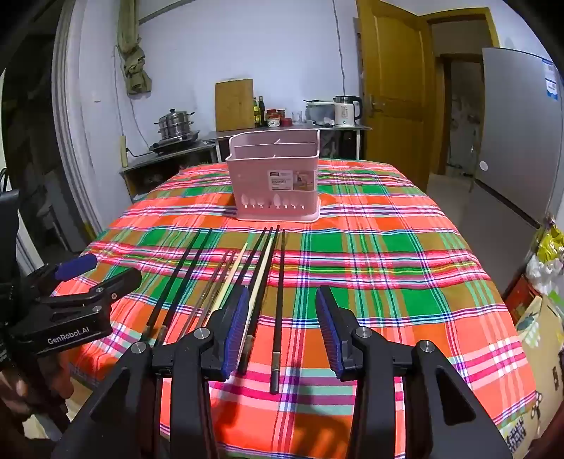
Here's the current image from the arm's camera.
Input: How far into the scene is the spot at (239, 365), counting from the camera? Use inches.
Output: 6.6 inches
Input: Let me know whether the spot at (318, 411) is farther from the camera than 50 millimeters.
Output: yes
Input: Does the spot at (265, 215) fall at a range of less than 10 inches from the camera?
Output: no
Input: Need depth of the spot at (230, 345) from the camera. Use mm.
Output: 75 millimeters
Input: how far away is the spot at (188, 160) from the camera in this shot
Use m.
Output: 1.369 meters
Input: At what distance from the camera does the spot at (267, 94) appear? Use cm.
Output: 152.4 centimeters
